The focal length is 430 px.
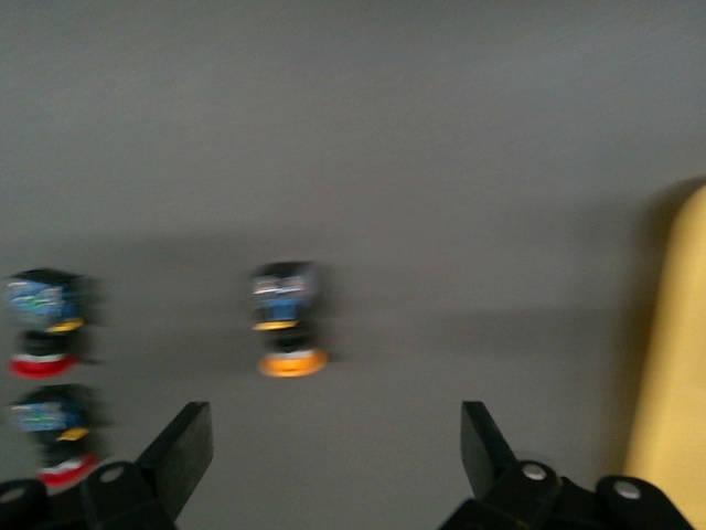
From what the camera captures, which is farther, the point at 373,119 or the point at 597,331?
the point at 597,331

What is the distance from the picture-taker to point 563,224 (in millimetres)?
300

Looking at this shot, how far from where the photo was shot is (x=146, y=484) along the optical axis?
0.10 metres

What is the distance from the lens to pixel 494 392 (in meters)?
0.34

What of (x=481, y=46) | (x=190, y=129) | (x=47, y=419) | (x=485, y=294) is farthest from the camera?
(x=47, y=419)

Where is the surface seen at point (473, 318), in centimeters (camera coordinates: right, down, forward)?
(9.0, 3.9, 32.5)

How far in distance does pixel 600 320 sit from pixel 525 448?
0.411 feet

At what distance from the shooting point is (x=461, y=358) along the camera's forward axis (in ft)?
1.10

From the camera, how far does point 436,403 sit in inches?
13.71

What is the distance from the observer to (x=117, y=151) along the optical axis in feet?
0.99

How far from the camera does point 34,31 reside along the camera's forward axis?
0.925 ft

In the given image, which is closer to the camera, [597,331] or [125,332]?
[597,331]

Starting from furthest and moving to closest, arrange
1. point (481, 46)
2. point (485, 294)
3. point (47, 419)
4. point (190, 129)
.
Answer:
point (47, 419) → point (485, 294) → point (190, 129) → point (481, 46)

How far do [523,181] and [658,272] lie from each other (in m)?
0.12

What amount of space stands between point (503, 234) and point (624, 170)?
89 mm

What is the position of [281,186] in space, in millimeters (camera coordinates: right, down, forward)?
(-53, -57, 304)

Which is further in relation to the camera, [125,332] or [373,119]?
[125,332]

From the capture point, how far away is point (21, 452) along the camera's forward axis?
0.38 m

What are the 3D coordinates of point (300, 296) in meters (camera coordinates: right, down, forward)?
(-0.038, 0.020, 0.294)

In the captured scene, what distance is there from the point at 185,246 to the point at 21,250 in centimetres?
13.1

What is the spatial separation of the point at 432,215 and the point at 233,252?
5.89 inches

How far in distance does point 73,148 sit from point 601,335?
413 millimetres

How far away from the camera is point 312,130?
0.29 m
